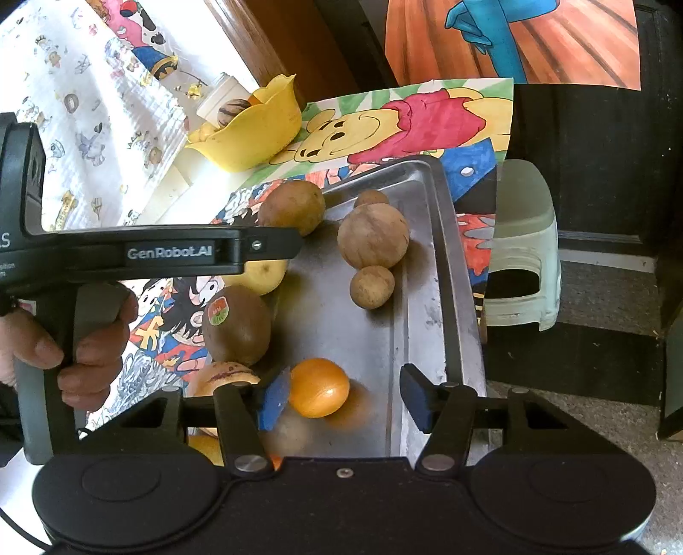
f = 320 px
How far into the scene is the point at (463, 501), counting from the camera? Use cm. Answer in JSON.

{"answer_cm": 4.5}

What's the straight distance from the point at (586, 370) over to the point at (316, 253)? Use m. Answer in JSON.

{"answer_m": 0.754}

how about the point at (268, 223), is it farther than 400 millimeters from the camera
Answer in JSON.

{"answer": false}

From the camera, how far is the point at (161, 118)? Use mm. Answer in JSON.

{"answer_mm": 419}

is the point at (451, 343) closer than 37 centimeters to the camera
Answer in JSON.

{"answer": true}

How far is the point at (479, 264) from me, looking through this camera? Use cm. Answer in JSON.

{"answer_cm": 19.2}

